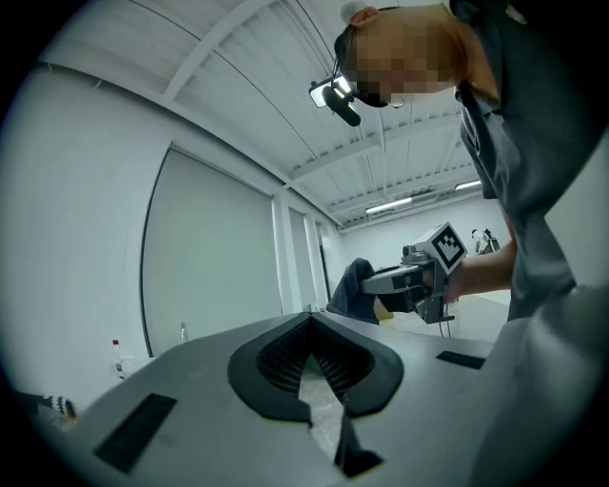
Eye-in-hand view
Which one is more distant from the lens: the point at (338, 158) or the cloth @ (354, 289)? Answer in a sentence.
Depth comparison of the point at (338, 158) and the cloth @ (354, 289): the farther is the point at (338, 158).

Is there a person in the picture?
Yes, on the right side.

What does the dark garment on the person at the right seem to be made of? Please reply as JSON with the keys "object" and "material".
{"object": "dark garment", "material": "fabric"}

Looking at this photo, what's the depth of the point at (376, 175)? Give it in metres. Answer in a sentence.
The point at (376, 175) lies at roughly 2.19 metres from the camera.

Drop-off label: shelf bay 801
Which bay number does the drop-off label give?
Bay 801

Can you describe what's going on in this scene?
A person in dark clothing leans in from the right of a bright, white-walled room, with a handheld device bearing a black-and-white square marker near their arm. In the foreground is a smooth grey surface with a black ribbed piece and a pale, pointed strip on it. Beams and long lights run across the ceiling above.

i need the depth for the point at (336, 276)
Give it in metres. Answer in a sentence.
By my estimate, the point at (336, 276) is 2.96 metres from the camera.

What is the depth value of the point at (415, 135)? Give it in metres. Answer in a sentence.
In camera coordinates, the point at (415, 135) has a depth of 1.24 metres.

